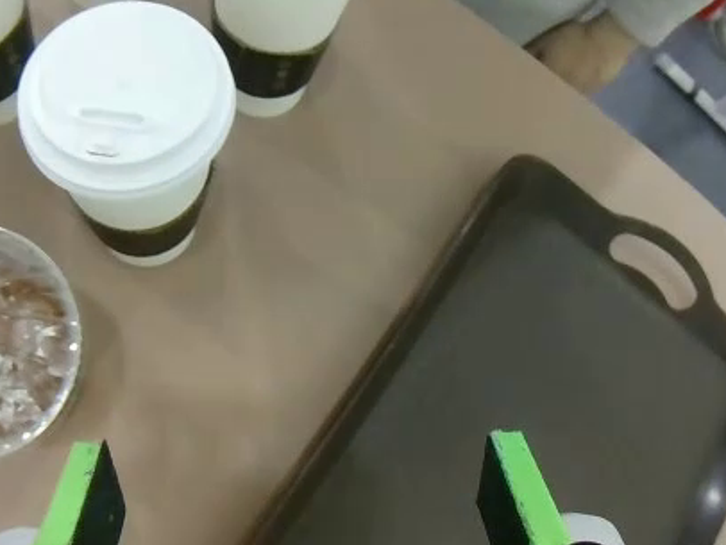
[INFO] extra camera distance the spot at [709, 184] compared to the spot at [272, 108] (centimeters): 134.1
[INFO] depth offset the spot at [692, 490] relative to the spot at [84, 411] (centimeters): 7.8
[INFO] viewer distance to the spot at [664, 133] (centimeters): 177.0
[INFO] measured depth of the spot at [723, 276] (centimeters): 49.6
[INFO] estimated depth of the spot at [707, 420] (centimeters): 45.1
